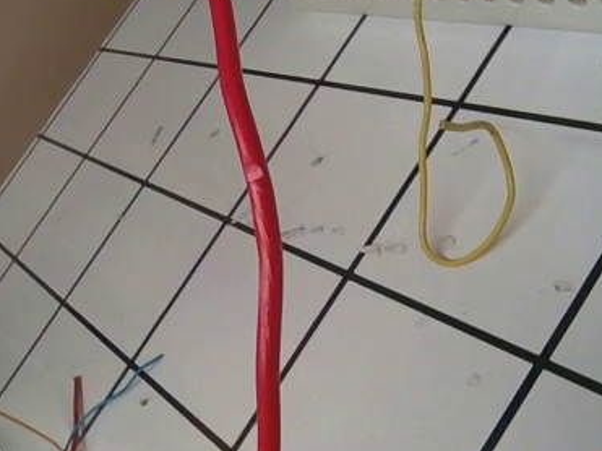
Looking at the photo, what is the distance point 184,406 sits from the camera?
1.043 ft

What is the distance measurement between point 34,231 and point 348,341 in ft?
1.07

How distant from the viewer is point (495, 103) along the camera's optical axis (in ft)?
1.03

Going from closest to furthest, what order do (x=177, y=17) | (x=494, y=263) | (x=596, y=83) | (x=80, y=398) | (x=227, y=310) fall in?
1. (x=494, y=263)
2. (x=596, y=83)
3. (x=227, y=310)
4. (x=80, y=398)
5. (x=177, y=17)

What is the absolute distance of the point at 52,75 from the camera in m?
0.66

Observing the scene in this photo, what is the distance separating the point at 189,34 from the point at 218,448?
13.70 inches

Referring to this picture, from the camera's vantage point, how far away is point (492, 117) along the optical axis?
31.0cm

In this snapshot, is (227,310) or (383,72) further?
(383,72)

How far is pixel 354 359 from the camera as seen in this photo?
0.28 meters

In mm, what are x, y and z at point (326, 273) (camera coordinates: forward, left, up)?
(314, -12, -24)

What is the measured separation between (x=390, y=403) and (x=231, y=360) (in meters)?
0.09

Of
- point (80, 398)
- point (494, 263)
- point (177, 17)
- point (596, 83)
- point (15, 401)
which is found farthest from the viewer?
point (177, 17)

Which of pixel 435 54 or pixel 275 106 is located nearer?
pixel 435 54

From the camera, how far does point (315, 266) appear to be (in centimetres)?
32.0

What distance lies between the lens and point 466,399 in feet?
0.80

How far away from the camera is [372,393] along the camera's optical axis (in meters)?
0.27

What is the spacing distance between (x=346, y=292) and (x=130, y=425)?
0.14 meters

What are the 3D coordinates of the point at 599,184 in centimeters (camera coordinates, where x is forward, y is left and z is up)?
(26.3, -11.7, 1.6)

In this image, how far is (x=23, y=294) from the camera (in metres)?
0.46

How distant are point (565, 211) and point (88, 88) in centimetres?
45.1

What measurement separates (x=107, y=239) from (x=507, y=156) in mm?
269

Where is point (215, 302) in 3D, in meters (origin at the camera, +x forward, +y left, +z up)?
(0.345, 0.047, -0.042)

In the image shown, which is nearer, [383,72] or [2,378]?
[383,72]
